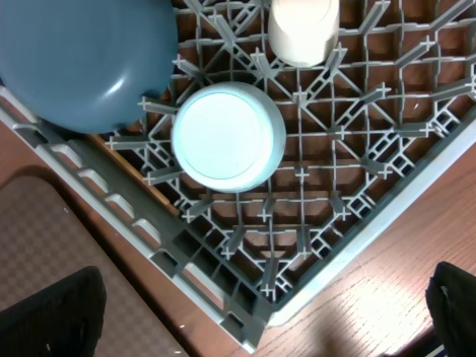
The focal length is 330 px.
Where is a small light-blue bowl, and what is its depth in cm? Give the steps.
Location: (228, 136)
Endpoints: (171, 137), (286, 137)
Size in the image = 286 - 171 = 115 px
True size ≈ 11.2 cm
Depth = focal length × true size / size in the image = 330 × 11.2 / 115 = 32.1 cm
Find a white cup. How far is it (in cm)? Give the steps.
Location: (301, 28)
Endpoints: (268, 29), (337, 29)
Size in the image = 337 - 268 = 69 px
True size ≈ 6.3 cm
Depth = focal length × true size / size in the image = 330 × 6.3 / 69 = 30.1 cm
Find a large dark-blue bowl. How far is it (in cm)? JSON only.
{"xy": [81, 58], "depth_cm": 31.2}
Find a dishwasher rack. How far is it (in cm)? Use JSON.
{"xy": [340, 258], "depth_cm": 38.0}
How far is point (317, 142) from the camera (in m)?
0.39
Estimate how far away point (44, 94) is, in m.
0.32
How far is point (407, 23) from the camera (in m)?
0.35
